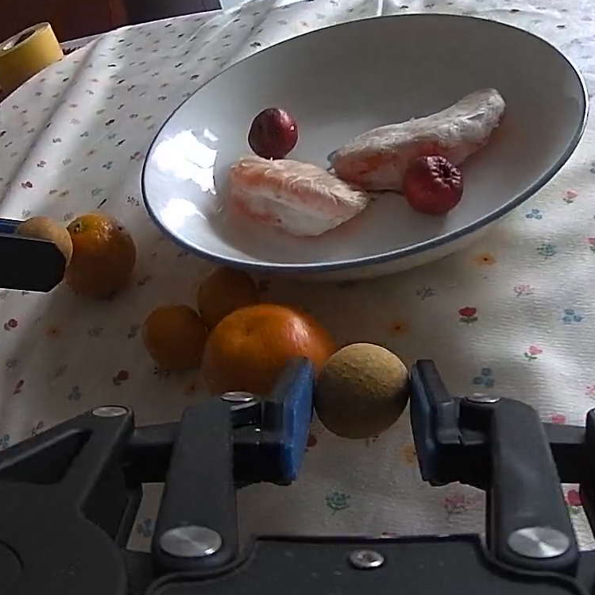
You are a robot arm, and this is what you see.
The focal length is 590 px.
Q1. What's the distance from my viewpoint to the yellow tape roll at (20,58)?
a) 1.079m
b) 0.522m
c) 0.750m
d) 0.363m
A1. b

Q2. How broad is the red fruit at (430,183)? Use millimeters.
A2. 24mm.

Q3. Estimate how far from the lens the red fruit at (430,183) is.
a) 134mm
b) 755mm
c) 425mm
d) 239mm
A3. d

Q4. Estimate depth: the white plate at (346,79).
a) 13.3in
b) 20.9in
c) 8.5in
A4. a

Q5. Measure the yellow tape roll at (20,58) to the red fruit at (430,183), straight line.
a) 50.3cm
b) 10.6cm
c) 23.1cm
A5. a

